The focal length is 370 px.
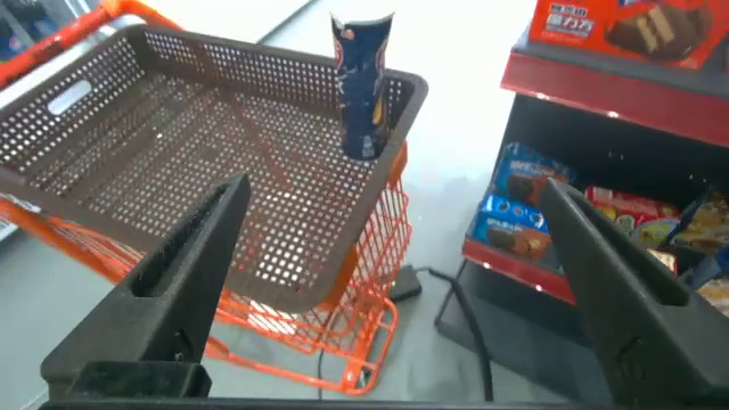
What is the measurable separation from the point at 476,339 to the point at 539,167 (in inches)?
18.44

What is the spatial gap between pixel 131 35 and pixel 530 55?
1.980ft

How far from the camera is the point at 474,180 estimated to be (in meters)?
1.345

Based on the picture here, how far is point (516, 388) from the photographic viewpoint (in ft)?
3.050

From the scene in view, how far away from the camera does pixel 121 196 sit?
1.581 ft

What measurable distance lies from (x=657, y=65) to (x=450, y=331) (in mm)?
764

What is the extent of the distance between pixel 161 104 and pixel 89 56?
0.384ft

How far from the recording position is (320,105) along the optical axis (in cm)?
56.4

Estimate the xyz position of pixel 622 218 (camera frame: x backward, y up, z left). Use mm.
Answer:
(-638, -15, -449)

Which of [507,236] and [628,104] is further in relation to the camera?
[507,236]

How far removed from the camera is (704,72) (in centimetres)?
37.7

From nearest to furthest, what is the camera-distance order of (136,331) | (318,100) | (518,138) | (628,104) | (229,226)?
(136,331) < (229,226) < (628,104) < (318,100) < (518,138)

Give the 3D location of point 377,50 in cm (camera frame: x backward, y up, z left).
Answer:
(-37.1, 15.8, -1.5)

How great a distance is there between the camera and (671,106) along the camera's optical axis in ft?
1.236

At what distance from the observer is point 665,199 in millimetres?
638

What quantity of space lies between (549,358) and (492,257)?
1.310 feet

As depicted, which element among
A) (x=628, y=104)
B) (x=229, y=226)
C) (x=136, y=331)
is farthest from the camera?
(x=628, y=104)

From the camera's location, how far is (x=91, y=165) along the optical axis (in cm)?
51.0

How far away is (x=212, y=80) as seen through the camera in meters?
0.608

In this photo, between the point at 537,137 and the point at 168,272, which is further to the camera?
the point at 537,137

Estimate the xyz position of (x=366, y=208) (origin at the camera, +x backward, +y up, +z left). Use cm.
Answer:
(-37.1, 0.1, -0.3)

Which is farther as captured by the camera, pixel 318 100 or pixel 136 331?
pixel 318 100
